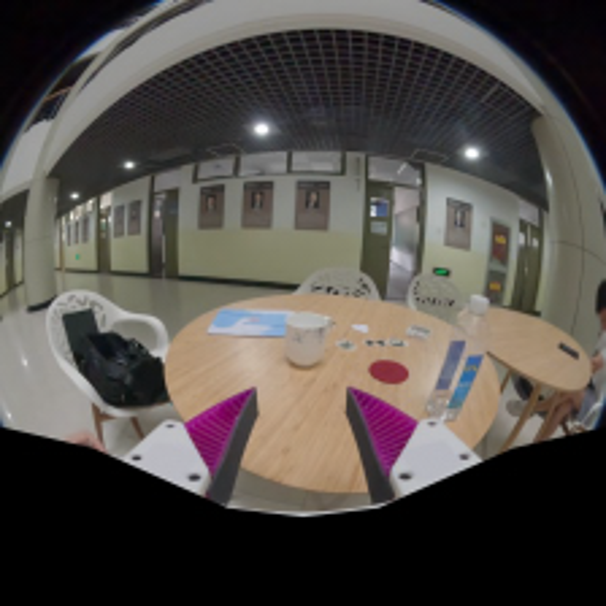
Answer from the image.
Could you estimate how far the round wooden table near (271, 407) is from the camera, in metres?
0.366
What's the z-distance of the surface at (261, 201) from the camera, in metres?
3.972
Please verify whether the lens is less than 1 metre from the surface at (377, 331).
Yes.
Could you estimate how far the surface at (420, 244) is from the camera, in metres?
3.790
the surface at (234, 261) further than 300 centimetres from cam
Yes.
